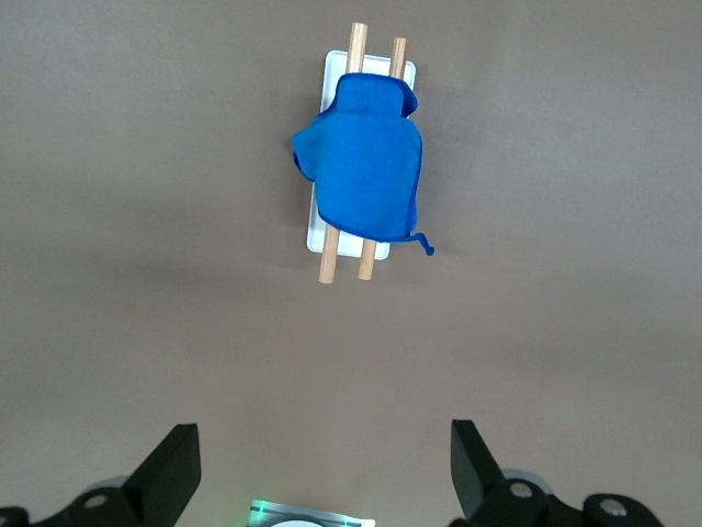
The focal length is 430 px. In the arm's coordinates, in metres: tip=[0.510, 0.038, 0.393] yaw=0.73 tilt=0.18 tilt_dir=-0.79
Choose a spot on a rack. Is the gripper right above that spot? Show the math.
Rack: pixel (329, 238)
Where the gripper would land: (342, 236)
Offset right in the picture ≈ -0.011 m
Offset up in the picture ≈ 0.022 m
Picture right, in the arm's axes = (cos(yaw), sin(yaw)) = (cos(0.73), sin(0.73)) = (0.745, 0.667)
Picture up, in the arm's axes = (-sin(yaw), cos(yaw)) = (-0.667, 0.745)
Move = offset right × picture right + offset up × picture up = -0.011 × (0.745, 0.667) + 0.022 × (-0.667, 0.745) = (-0.023, 0.009) m
New position = tip + move = (0.510, 0.038) + (-0.023, 0.009) = (0.487, 0.047) m
Length of the move = √((-0.023)² + 0.009²) = 0.025 m
Lined up (within 0.02 m)? 0.025 ≥ 0.02, so no
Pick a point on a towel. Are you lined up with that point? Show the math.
Towel: pixel (366, 171)
Where the gripper would land: (342, 236)
Offset right in the picture ≈ 0.026 m
Offset up in the picture ≈ 0.086 m
Picture right, in the arm's axes = (cos(yaw), sin(yaw)) = (cos(0.73), sin(0.73)) = (0.745, 0.667)
Picture up, in the arm's axes = (-sin(yaw), cos(yaw)) = (-0.667, 0.745)
Move = offset right × picture right + offset up × picture up = 0.026 × (0.745, 0.667) + 0.086 × (-0.667, 0.745) = (-0.038, 0.081) m
New position = tip + move = (0.510, 0.038) + (-0.038, 0.081) = (0.472, 0.119) m
Length of the move = √((-0.038)² + 0.081²) = 0.089 m
Lined up (within 0.02 m)? 0.089 ≥ 0.02, so no
